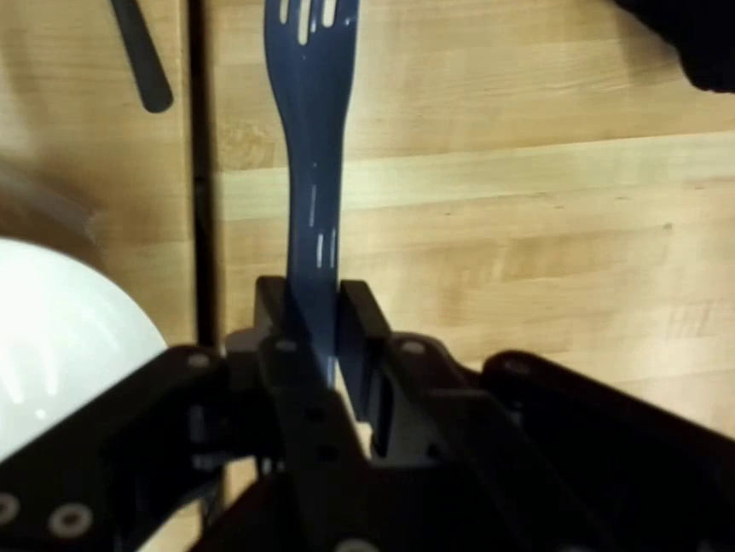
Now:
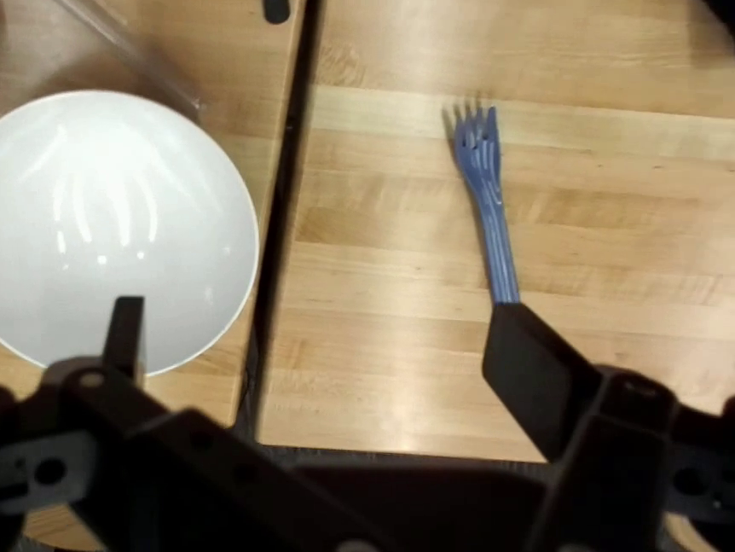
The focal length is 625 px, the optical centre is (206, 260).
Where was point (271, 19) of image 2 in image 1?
[151, 107]
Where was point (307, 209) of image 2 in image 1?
[238, 312]
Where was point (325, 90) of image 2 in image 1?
[232, 176]
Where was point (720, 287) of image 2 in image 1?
[712, 314]
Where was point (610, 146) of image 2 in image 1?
[565, 184]
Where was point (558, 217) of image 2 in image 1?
[524, 271]
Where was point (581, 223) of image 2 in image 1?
[550, 273]
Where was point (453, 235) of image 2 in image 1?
[412, 312]
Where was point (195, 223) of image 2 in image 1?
[104, 361]
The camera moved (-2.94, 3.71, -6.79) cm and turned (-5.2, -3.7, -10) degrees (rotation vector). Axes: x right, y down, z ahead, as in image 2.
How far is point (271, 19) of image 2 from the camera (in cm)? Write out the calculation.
In image 1: (151, 107)
Lens distortion: small
Without the rotation = (151, 107) rotated by (5.2, 3.7, 10) degrees = (223, 42)
Parallax in x = 223 − 271 = -48 px
Pixels from centre = 223 − 206 = 17 px
Depth = (focal length × move right − pixels from centre × move ahead) / parallax = (625 × (-2.94) − 17 × (-6.79)) / (-48) = (-1837.5 − (-115.43)) / (-48) = -1722.07 / (-48) = 35.9 cm
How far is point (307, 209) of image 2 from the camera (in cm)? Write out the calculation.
In image 1: (238, 312)
Lens distortion: small
Without the rotation = (238, 312) rotated by (5.2, 3.7, 10) degrees = (274, 264)
Parallax in y = 264 − 209 = 55 px
Pixels from centre = 264 − 260 = 4 px
Depth = (focal length × move down − pixels from centre × move ahead) / parallax = (625 × 3.71 − 4 × (-6.79)) / 55 = (2318.75 − (-27.16)) / 55 = 2345.91 / 55 = 42.7 cm
